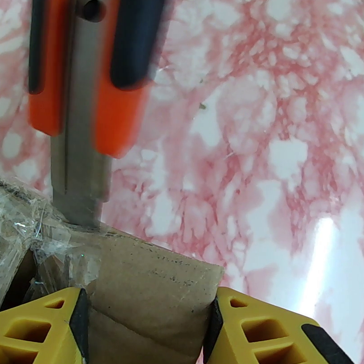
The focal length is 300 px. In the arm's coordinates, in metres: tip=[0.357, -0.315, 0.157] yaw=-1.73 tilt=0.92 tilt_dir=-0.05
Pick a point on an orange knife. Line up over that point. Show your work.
Orange knife: pixel (80, 124)
Going straight down, the gripper lands at: (128, 292)
Gap right in the image ~ -0.006 m
Gap up in the image ~ 0.042 m
Image right, in the arm's axes = (cos(yaw), sin(yaw)) = (cos(-1.73), sin(-1.73)) = (-0.159, -0.987)
Image up, in the arm's axes = (-sin(yaw), cos(yaw)) = (0.987, -0.159)
Move = gap right * image right + gap up * image up = -0.006 * (-0.159, -0.987) + 0.042 * (0.987, -0.159) = (0.042, -0.001) m
Goal = tip + move = (0.357, -0.315) + (0.042, -0.001) = (0.399, -0.316) m
Distance to move = sqrt(0.042**2 + (-0.001)**2) = 0.042 m
Lined up before moving (within 0.02 m)? 0.042 >= 0.02, so no
